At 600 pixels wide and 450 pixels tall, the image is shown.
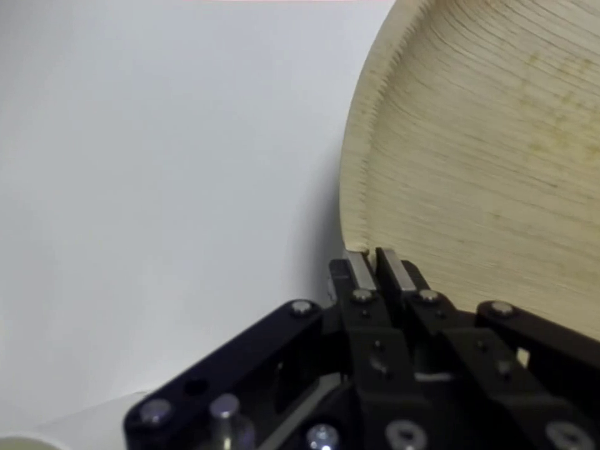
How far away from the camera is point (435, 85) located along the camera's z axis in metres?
0.172

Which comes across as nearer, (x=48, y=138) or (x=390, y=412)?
(x=390, y=412)

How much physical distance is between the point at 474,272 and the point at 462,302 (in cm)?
1.4

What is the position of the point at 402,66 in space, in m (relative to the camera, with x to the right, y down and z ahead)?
(0.039, -0.060, 0.164)

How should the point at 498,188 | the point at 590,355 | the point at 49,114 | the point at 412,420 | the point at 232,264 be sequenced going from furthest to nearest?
the point at 49,114, the point at 232,264, the point at 498,188, the point at 590,355, the point at 412,420

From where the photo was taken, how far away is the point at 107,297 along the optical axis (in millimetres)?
229

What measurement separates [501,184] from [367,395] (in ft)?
0.433

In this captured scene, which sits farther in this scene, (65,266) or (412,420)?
(65,266)

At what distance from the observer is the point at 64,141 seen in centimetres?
24.0

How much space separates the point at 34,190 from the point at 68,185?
0.070 feet

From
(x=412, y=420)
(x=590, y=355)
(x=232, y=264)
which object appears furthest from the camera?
(x=232, y=264)

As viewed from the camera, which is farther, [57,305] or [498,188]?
[57,305]

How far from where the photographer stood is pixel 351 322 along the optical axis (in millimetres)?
111

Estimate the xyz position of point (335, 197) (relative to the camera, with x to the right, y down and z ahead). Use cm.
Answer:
(1.8, -1.4, 21.8)

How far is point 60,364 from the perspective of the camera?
22.8 centimetres

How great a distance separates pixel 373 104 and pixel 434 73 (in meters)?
0.032

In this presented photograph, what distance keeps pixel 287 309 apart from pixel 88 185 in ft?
0.555

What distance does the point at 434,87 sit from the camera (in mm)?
172

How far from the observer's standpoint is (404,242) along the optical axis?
18.0 centimetres

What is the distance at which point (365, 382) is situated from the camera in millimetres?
83

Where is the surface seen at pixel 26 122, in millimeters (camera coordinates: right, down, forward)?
(-159, -60, 244)

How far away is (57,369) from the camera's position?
0.749 feet
